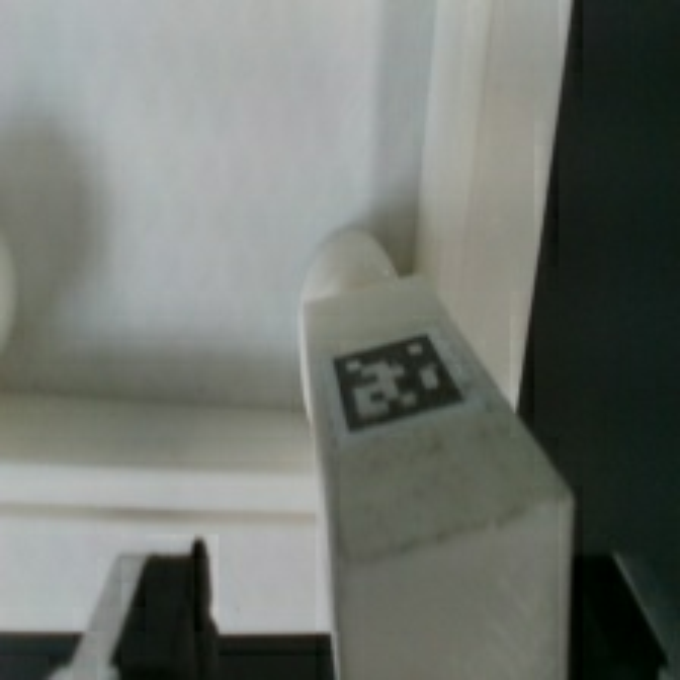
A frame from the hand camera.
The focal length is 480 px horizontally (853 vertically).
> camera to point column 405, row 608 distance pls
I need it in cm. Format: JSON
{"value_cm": 6.3}
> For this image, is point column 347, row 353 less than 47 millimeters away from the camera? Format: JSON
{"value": false}
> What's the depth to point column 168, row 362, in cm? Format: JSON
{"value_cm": 15.0}
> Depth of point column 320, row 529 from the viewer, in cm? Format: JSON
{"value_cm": 13.8}
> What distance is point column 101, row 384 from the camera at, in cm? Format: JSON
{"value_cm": 14.8}
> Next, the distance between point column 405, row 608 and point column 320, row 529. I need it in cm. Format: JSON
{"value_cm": 7.8}
